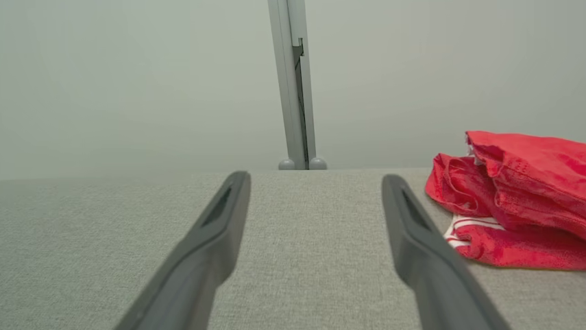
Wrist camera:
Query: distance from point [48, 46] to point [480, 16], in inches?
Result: 34.5 in
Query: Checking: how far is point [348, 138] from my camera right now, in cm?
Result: 72.3 cm
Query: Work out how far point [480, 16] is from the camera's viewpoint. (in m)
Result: 0.569 m
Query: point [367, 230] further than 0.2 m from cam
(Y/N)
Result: Y
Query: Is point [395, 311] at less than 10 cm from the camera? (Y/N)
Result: N
